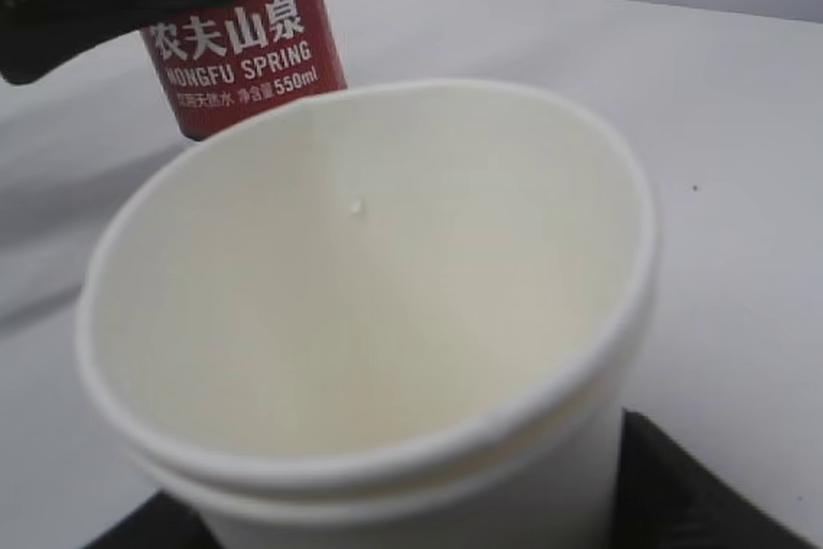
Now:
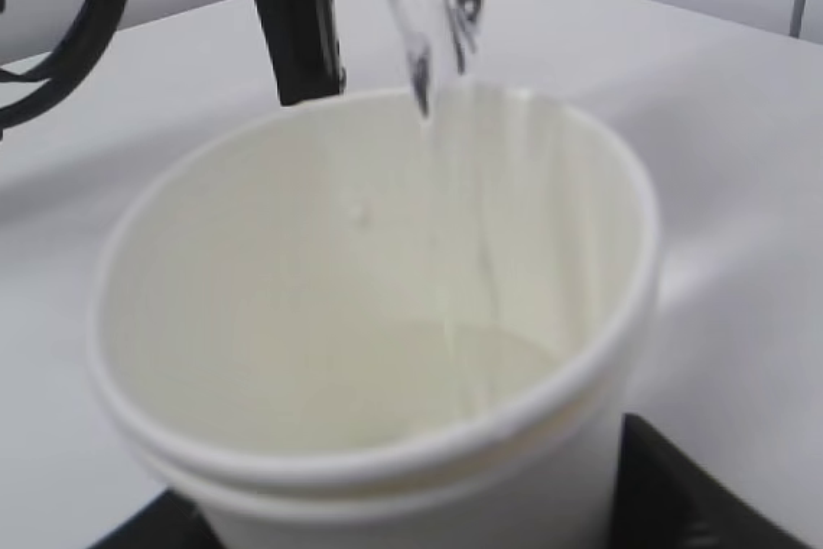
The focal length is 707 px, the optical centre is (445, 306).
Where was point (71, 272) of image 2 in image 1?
out of view
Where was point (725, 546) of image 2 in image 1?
on the gripper
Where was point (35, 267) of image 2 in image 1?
out of view
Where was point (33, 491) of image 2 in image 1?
out of view
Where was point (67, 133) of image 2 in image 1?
out of view
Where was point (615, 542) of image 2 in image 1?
on the gripper
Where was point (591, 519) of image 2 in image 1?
on the gripper
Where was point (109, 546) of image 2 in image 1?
on the gripper
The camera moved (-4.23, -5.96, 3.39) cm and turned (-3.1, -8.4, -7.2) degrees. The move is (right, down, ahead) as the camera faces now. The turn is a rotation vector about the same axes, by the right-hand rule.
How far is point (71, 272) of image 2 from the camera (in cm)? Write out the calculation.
In image 1: out of view, so can't triangulate
Depth ≈ 32.7 cm
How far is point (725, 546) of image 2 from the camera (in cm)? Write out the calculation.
In image 1: it moves with the camera, so can't triangulate
Depth ≈ 7.8 cm
